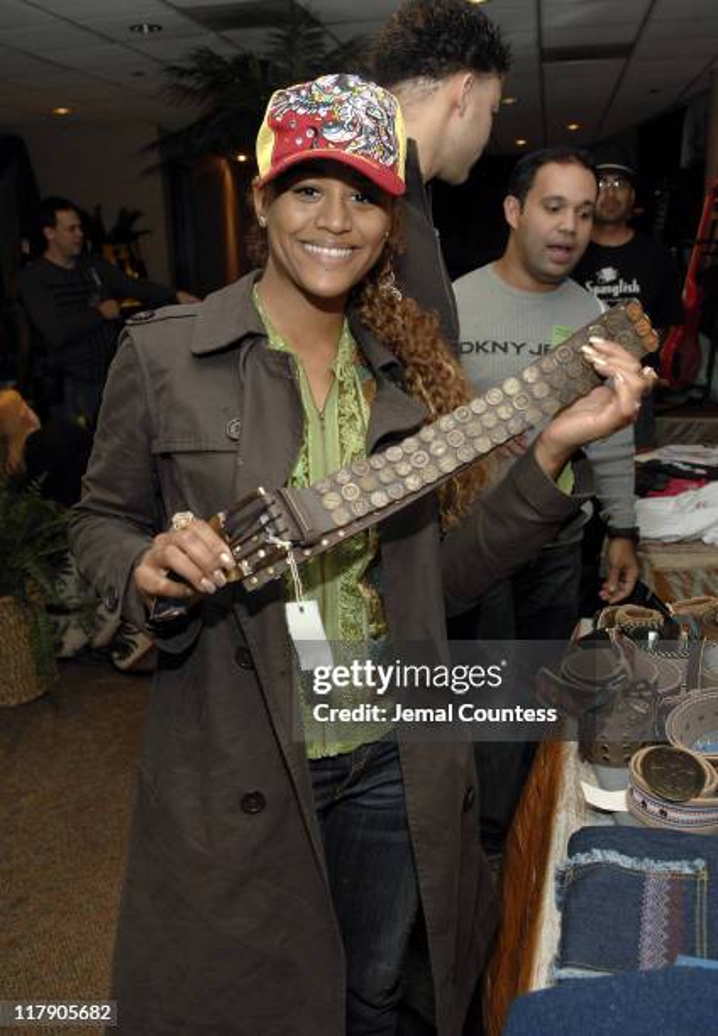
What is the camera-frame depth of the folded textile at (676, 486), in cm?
298.2
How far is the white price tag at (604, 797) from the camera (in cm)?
130.9
